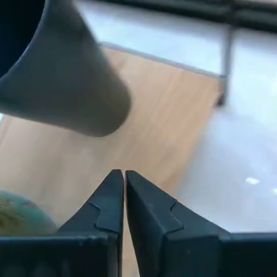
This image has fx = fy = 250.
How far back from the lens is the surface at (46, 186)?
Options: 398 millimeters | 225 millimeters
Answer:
225 millimeters
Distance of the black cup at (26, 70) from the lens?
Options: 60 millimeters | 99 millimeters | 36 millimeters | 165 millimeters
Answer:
99 millimeters
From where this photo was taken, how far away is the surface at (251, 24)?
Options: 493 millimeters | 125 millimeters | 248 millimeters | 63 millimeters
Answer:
248 millimeters
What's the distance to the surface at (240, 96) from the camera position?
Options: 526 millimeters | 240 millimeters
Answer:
240 millimeters
